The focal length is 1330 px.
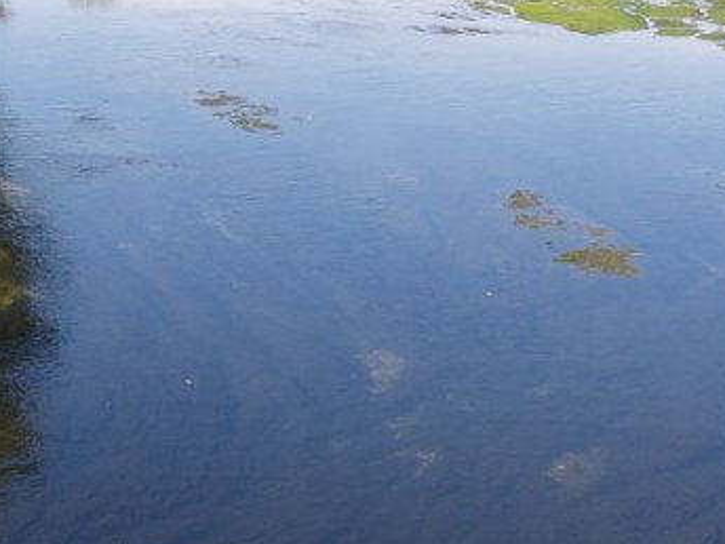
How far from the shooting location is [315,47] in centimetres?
1511

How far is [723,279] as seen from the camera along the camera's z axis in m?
8.91

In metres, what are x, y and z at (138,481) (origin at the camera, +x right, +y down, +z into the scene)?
(-1.05, 0.98, 6.26)

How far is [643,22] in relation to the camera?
16833 mm

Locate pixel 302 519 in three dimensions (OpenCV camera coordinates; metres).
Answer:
(-0.27, 1.12, 6.04)

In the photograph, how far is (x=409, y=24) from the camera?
53.8ft

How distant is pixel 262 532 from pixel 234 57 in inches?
368

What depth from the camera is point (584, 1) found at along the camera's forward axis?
59.2 ft

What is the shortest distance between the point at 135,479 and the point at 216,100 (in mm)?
7018

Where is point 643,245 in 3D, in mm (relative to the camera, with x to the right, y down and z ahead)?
(1984, -186, 9436)

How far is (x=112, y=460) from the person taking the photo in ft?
21.1

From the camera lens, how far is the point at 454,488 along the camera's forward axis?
6.35m

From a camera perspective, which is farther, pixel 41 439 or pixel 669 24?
pixel 669 24

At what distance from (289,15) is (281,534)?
1178 centimetres

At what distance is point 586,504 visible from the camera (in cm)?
625

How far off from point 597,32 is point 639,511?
1091 cm

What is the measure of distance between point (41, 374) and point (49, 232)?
7.31ft

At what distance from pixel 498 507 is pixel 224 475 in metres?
1.30

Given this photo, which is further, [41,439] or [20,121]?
[20,121]

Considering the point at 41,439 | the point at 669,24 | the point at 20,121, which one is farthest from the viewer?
the point at 669,24

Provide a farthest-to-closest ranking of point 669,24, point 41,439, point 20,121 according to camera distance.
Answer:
1. point 669,24
2. point 20,121
3. point 41,439

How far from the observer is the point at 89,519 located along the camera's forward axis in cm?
594
